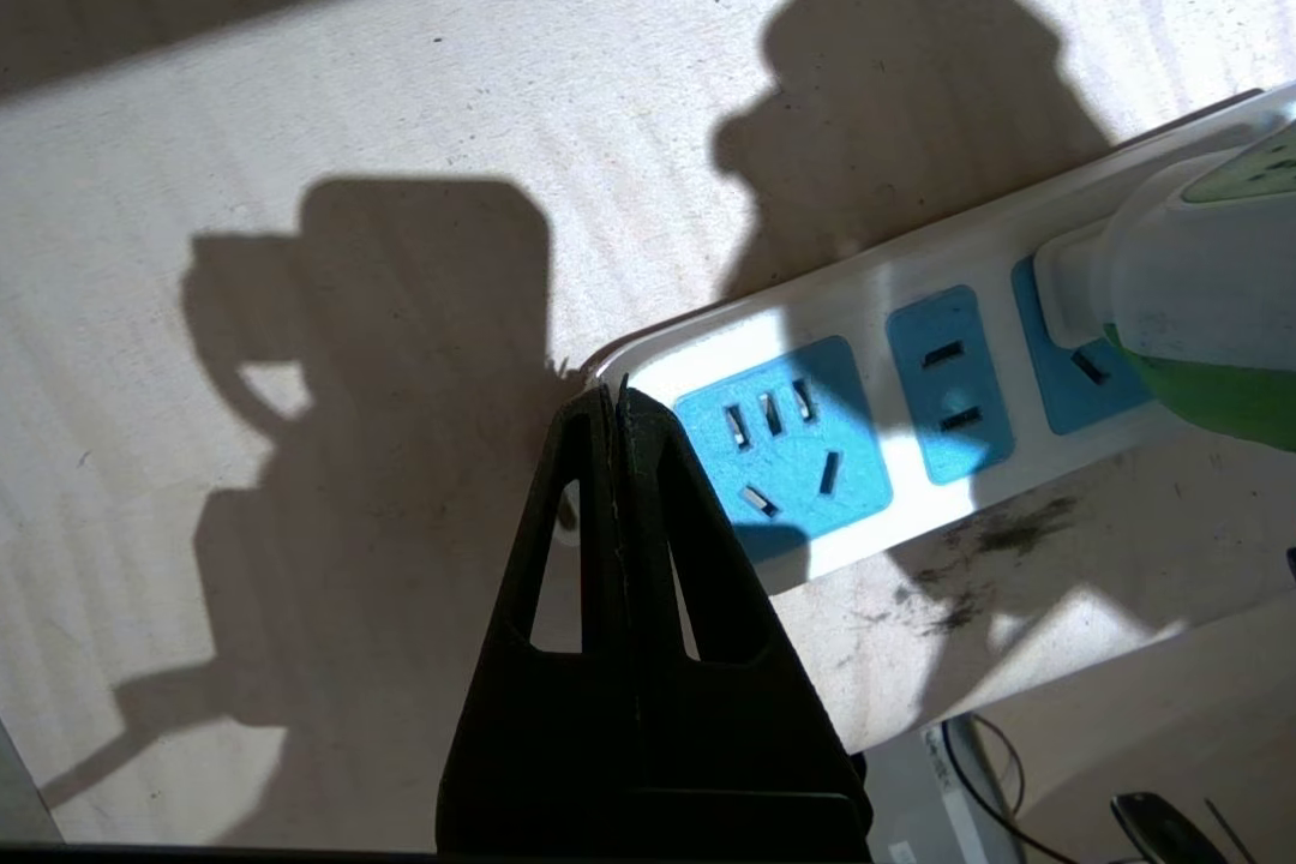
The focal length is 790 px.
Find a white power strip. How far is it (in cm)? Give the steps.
Location: (966, 250)
Edges: (947, 219), (1049, 481)
Apparent size = sqrt((1049 - 947)^2 + (481 - 219)^2) = 281 px
Real size: about 5.6 cm
Depth = focal length * real size / apparent size = 790 * 5.6 / 281 = 15.7 cm
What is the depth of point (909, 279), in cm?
14.8
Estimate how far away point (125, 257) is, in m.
0.154
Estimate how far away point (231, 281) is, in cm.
15.7
